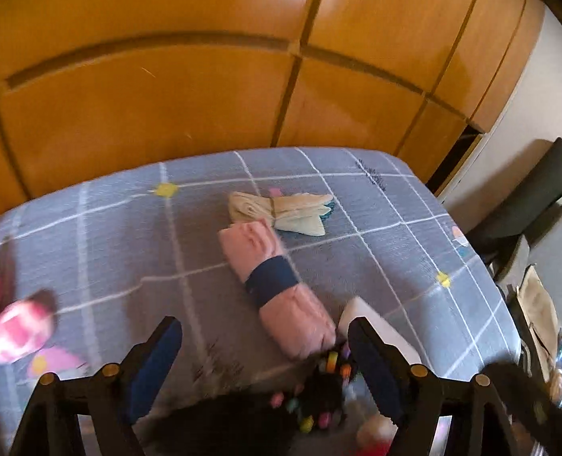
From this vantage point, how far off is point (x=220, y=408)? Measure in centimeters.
~13 cm
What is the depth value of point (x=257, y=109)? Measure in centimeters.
~34 cm
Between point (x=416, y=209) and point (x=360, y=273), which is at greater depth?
point (x=416, y=209)
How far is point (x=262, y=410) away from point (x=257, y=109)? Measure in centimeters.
~37 cm
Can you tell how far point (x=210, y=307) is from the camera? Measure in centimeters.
~19 cm
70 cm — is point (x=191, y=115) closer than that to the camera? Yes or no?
yes
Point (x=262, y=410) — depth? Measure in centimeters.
~14 cm
